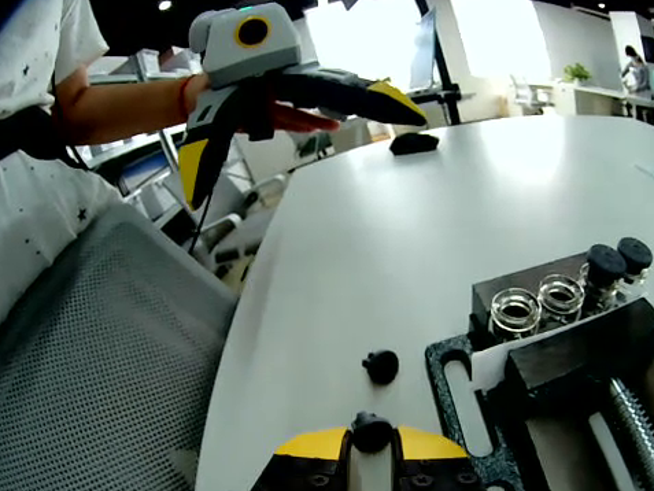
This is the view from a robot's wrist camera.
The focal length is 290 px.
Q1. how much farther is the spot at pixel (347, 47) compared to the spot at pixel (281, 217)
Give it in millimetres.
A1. 3003 millimeters.

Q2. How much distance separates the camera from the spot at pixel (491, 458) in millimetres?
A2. 80 millimeters.

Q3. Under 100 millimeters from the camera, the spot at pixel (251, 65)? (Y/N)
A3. N.

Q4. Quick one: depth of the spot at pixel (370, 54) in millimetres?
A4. 3441 millimeters.

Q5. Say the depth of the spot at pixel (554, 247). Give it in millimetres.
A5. 178 millimeters.

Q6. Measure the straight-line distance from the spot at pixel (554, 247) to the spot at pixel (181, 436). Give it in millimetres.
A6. 321 millimeters.

